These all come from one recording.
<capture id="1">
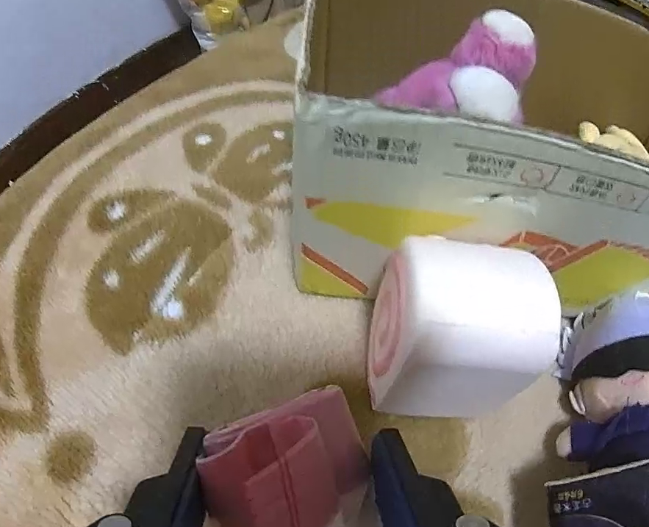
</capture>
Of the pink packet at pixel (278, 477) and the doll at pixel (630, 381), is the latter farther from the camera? Yes
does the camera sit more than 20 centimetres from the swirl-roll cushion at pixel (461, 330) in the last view No
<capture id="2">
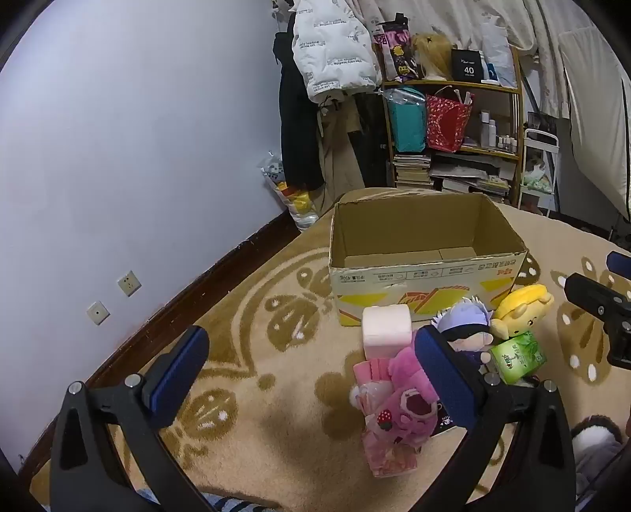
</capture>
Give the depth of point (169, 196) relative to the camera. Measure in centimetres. Roughly 90.0 centimetres
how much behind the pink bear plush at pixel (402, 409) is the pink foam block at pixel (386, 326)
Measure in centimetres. Roughly 6.9 centimetres
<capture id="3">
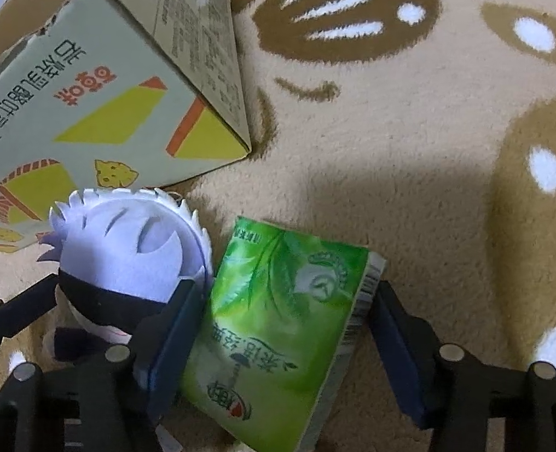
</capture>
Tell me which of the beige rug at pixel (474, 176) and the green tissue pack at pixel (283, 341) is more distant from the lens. The beige rug
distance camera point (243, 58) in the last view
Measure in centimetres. Roughly 18.5 centimetres
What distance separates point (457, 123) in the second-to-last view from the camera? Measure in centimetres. Roughly 79.3 centimetres
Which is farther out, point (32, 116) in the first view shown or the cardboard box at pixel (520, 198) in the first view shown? Point (32, 116) in the first view shown
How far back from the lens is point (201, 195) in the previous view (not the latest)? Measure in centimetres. Roughly 102.1 centimetres
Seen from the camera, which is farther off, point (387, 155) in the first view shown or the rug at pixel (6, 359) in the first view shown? The rug at pixel (6, 359) in the first view shown
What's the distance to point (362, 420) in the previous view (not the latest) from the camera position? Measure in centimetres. Roughly 21.2 centimetres
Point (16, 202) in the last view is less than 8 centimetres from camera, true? No
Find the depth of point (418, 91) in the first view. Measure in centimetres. Roughly 14.4 centimetres
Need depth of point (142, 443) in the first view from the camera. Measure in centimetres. Roughly 16.0 centimetres
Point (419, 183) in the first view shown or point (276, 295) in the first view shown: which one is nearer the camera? Point (419, 183) in the first view shown
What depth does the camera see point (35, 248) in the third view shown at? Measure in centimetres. Roughly 20.9 centimetres
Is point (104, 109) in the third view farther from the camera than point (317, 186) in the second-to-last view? No
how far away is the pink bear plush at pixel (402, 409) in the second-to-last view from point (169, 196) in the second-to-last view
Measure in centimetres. Roughly 108.3 centimetres
